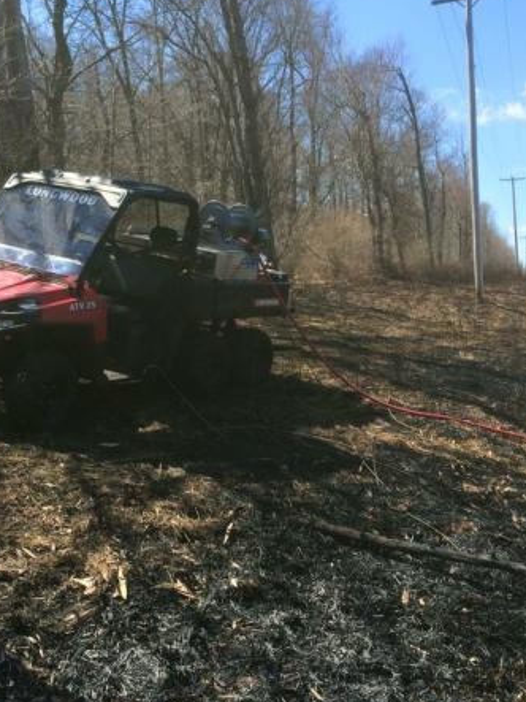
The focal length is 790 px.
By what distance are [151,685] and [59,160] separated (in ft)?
63.1

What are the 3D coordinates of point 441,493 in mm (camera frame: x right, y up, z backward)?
(1241, -991, -5492)

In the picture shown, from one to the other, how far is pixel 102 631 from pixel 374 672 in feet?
3.84

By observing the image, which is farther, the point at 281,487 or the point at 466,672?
the point at 281,487

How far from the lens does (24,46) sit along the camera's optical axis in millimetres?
13439

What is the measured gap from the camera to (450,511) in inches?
203

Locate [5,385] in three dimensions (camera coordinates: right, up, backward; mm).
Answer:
(-1939, -260, -6014)

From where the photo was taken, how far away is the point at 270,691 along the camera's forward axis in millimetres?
3138

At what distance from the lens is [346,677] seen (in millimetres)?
3269

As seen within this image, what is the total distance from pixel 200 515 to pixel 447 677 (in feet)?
5.90

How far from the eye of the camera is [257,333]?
852 centimetres

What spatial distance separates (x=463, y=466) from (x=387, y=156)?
34.1 m

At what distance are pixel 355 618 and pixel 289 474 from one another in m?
1.84

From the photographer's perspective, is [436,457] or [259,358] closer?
[436,457]

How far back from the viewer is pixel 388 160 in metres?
38.8

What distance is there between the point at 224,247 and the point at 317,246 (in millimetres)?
19883

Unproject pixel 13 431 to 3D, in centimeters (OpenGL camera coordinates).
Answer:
(-189, -61, -606)

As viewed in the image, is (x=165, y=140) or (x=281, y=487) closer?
(x=281, y=487)

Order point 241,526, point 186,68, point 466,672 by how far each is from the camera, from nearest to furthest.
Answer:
point 466,672 < point 241,526 < point 186,68

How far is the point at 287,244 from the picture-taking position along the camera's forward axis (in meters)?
28.0

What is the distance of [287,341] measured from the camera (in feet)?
37.5

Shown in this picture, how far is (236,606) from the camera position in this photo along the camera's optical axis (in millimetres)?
3732

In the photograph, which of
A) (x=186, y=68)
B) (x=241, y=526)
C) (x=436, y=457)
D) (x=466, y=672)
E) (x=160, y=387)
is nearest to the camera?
(x=466, y=672)
